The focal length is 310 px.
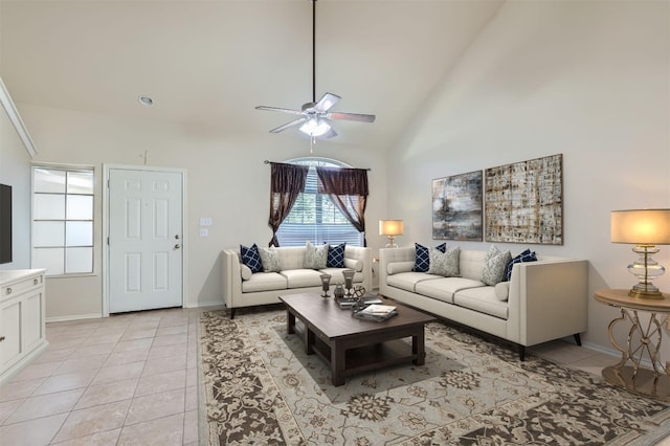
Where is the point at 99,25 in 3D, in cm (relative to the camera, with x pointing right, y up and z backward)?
(-236, 198, -314)

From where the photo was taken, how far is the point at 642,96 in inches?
108

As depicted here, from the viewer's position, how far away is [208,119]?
4.73 meters

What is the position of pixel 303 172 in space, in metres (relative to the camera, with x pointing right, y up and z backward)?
(-0.56, 0.89, -5.47)

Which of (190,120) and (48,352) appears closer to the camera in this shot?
(48,352)

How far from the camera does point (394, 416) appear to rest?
1.96 m

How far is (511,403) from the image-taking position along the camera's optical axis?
2.10m

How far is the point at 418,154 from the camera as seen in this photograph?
5375mm

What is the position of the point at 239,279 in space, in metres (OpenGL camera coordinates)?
(-1.27, -0.74, -4.14)

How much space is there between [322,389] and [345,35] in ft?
12.4

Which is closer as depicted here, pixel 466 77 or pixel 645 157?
pixel 645 157

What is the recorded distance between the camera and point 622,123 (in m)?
2.85

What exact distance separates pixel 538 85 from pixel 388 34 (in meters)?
1.83

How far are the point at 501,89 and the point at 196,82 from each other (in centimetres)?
387

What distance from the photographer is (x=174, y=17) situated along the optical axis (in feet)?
10.5

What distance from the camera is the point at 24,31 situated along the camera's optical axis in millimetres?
3102

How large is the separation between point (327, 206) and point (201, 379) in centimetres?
376

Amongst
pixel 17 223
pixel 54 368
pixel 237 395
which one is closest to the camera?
pixel 237 395

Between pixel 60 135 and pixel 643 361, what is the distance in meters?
6.84

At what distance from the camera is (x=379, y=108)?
5051 mm

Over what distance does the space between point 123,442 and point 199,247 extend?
10.8 feet

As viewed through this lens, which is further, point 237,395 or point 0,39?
point 0,39

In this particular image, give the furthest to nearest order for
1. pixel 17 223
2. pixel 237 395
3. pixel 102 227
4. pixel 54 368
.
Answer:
pixel 102 227 > pixel 17 223 > pixel 54 368 > pixel 237 395
